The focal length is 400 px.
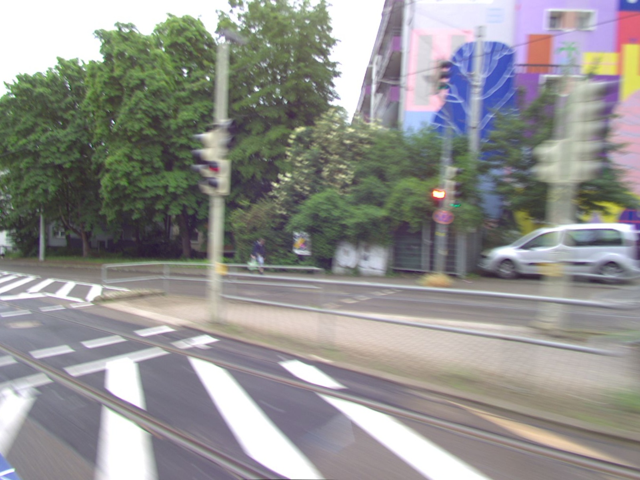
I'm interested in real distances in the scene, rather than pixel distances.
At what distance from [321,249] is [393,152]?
195 inches

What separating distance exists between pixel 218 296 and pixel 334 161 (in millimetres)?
9965

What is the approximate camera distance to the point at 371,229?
1580 centimetres

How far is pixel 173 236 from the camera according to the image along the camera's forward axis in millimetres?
51077

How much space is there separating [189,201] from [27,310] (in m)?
18.2

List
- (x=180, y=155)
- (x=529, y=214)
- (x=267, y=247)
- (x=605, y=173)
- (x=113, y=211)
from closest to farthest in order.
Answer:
(x=605, y=173) → (x=529, y=214) → (x=267, y=247) → (x=180, y=155) → (x=113, y=211)

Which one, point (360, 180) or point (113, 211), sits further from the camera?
point (113, 211)

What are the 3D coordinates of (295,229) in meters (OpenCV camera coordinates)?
(-1.15, -0.47, 18.76)

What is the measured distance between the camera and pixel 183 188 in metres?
24.6

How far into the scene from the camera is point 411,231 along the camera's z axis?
17.3 m

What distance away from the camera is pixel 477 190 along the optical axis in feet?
49.7

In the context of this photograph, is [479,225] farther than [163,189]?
No

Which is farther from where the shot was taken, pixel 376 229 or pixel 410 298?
pixel 376 229

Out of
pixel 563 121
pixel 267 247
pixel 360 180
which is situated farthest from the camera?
pixel 267 247

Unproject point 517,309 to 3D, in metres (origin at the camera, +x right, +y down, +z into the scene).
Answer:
(3.84, 1.31, 8.11)

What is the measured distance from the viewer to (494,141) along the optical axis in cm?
1548

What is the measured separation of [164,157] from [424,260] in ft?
62.7

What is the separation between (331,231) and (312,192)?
349 cm

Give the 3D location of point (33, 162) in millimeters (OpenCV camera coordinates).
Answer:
(-21745, -5733, 28759)

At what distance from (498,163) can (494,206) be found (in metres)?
3.58

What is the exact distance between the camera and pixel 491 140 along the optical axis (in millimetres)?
15576

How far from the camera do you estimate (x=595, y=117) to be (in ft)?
19.6

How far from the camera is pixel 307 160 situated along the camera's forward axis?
1875 cm
